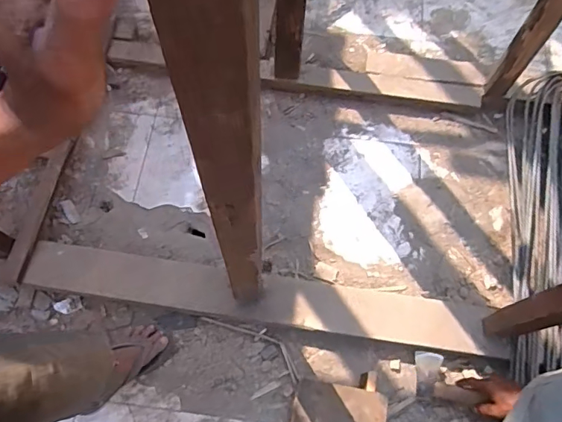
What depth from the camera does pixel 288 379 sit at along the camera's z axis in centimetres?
113.0

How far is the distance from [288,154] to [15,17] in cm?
112.7

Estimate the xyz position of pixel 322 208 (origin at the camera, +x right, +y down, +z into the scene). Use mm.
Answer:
(114, -7, 1292)

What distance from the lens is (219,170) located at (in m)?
0.497

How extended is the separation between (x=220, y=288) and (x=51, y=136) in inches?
35.36

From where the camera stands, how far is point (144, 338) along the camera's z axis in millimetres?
1121

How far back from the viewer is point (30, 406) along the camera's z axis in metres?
0.594

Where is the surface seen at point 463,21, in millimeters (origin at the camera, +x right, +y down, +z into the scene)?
(593, -618, 1518)

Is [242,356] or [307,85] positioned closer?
[242,356]

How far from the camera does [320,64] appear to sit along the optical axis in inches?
57.19

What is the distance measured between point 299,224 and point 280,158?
205mm

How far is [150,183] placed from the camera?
4.400 feet

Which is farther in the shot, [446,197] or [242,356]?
[446,197]

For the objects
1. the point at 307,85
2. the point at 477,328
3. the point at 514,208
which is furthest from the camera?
the point at 307,85

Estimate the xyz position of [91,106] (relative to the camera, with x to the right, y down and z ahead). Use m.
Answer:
(-0.105, -0.058, 0.257)

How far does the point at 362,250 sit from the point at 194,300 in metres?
0.457

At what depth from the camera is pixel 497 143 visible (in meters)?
1.374

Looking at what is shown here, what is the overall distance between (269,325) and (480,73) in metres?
0.943

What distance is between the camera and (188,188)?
4.350ft

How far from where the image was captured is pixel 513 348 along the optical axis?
1089mm

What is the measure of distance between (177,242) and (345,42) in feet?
2.697

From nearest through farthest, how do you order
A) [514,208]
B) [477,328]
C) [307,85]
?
[477,328], [514,208], [307,85]

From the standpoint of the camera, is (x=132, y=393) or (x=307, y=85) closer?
(x=132, y=393)
